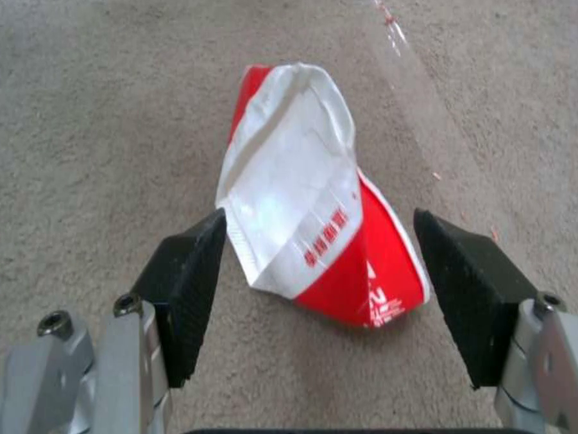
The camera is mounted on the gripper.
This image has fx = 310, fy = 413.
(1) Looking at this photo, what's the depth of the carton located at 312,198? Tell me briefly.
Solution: About 18.3 cm.
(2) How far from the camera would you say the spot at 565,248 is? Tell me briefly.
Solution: Looks like 24.3 cm.
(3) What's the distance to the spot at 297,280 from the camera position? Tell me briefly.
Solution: 18.9 cm or so.
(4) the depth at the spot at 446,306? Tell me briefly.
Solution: About 10.4 cm from the camera.
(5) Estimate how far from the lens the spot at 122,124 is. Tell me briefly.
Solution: I'd say 24.5 cm.
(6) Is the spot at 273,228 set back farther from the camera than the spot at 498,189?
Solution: No.
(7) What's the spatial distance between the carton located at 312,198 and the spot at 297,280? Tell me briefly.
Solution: It comes to 3.9 cm.
